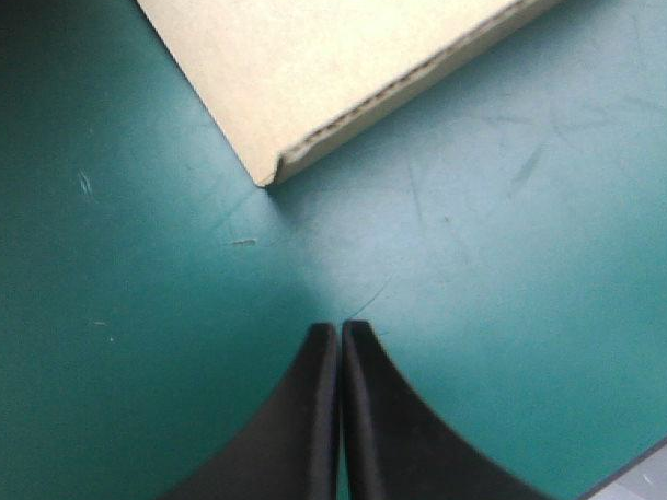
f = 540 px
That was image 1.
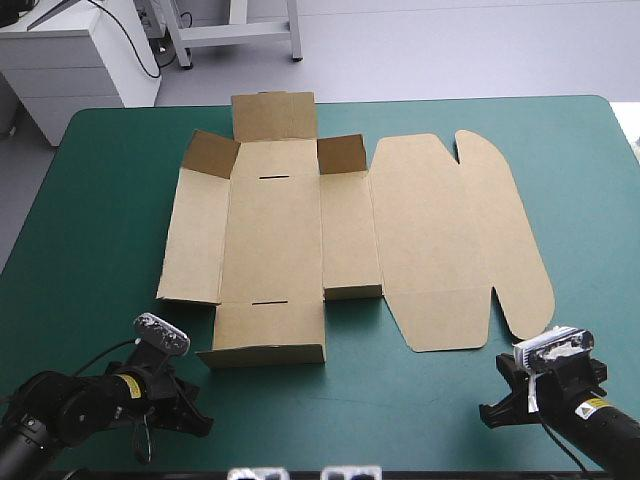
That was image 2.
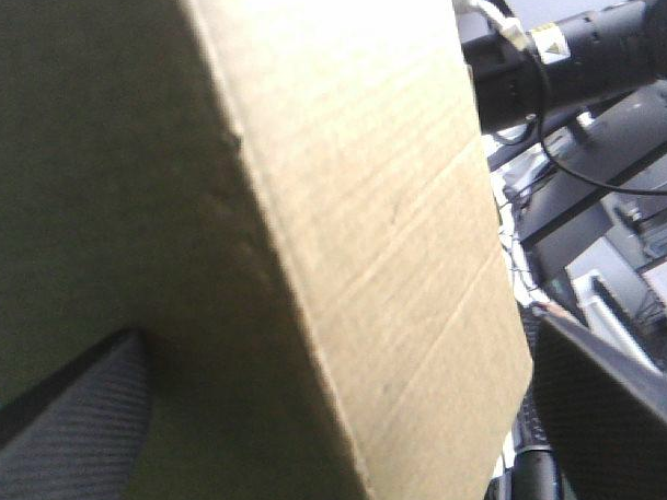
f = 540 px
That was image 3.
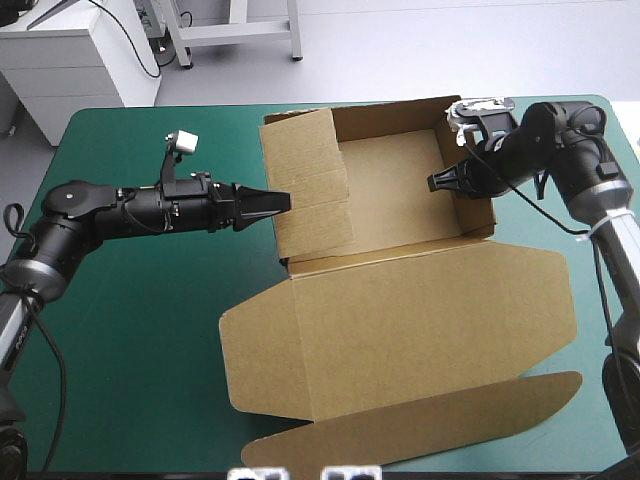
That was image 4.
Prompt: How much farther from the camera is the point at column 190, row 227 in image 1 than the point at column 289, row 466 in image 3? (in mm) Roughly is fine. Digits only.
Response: 42

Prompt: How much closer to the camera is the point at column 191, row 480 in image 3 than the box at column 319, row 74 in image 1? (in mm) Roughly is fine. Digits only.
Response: 34

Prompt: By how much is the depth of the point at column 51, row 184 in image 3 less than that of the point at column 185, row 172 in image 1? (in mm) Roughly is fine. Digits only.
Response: 54

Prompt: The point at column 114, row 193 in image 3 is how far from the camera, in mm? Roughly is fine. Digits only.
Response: 110

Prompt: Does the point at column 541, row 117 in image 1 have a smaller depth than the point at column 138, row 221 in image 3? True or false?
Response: False.

